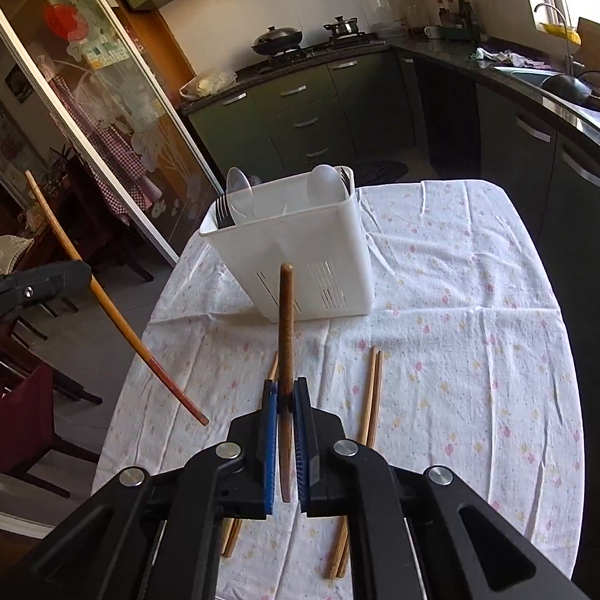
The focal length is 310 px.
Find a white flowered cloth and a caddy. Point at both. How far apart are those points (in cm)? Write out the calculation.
White flowered cloth: pixel (457, 336), depth ≈ 28.5 cm
Caddy: pixel (298, 257), depth ≈ 27.8 cm
Gap in the image plane ≈ 18.7 cm
Depth gap = 28.5 − 27.8 = 0.7 cm
Straight-line distance = √(gap in the image plane² + depth gap²) = √(18.7² + 0.7²) = 18.7 cm
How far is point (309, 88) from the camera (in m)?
1.381
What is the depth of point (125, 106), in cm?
106.2
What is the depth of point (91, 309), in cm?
212.1
